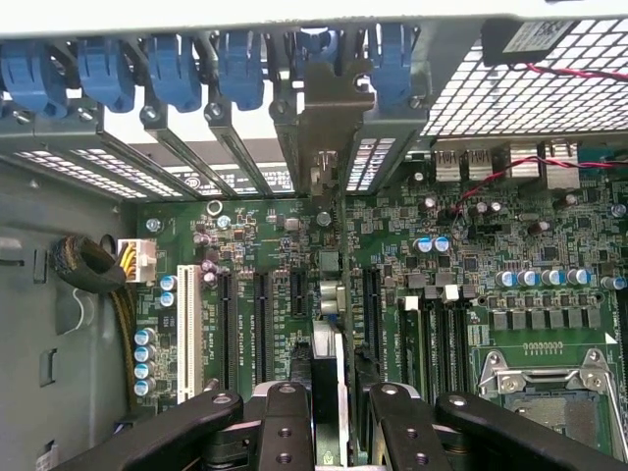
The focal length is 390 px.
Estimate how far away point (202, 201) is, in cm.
22.8
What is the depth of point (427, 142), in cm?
19.8
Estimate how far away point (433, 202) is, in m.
0.214
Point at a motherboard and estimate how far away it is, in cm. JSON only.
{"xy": [487, 299], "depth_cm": 21.9}
